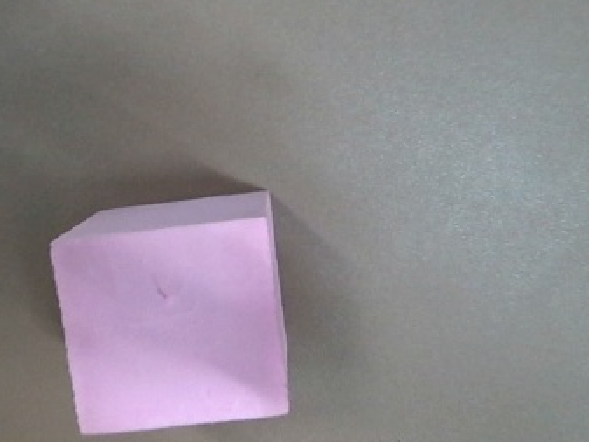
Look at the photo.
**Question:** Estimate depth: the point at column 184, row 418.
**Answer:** About 7.8 inches.

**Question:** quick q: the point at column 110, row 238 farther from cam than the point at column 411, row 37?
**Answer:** No.

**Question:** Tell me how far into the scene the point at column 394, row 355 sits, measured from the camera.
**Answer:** About 10.3 inches.

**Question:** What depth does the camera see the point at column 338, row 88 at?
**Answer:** About 9.6 inches.

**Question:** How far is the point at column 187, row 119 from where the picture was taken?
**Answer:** About 9.5 inches.

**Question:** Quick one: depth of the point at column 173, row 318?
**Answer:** About 7.6 inches.

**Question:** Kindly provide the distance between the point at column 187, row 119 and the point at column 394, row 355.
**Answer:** About 4.6 inches.

